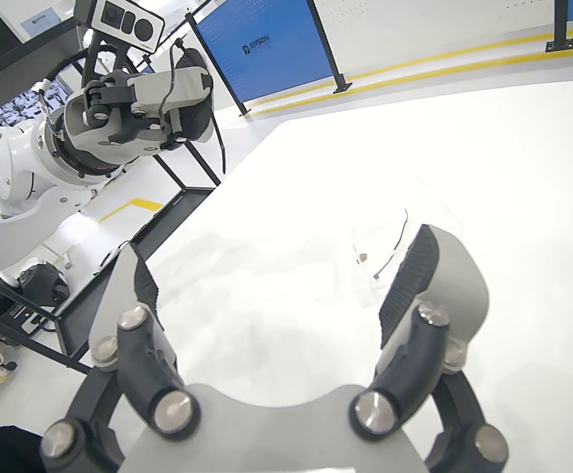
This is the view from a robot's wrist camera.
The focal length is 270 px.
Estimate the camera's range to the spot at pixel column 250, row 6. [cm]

179.0 centimetres from the camera.

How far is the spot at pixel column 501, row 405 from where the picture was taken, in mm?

181 millimetres, roughly.

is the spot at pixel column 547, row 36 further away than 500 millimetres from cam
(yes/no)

yes

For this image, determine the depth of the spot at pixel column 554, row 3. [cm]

Looks like 107.1 centimetres.

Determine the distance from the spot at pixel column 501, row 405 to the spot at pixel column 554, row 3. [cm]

Best guess: 188.0 centimetres.

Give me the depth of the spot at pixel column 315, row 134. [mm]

That's 561 millimetres.

